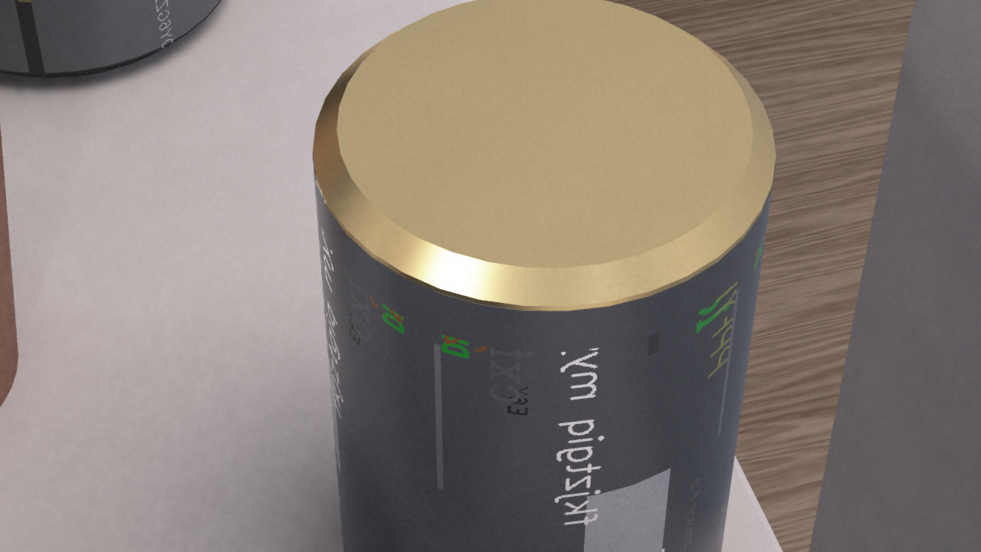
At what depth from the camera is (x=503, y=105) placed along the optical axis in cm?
32.6

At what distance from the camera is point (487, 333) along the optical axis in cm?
30.6

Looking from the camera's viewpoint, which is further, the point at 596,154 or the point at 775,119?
the point at 775,119

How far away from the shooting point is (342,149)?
319mm

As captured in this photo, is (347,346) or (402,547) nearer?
(347,346)

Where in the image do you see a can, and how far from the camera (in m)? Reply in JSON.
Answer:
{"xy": [539, 280], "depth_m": 0.301}

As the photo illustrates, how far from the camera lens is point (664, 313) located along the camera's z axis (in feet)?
1.01

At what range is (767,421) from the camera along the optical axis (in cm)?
164.5

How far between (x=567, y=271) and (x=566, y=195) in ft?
0.05

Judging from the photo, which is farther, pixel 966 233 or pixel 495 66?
pixel 966 233

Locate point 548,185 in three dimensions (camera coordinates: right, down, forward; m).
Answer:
(0.009, -0.014, 0.313)

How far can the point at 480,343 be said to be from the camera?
0.31 metres

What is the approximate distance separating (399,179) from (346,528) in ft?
0.30

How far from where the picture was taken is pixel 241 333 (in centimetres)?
44.1

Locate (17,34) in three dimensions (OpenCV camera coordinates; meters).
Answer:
(-0.112, -0.057, 0.484)

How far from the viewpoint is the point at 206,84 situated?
500mm

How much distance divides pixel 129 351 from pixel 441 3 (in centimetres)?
13.7
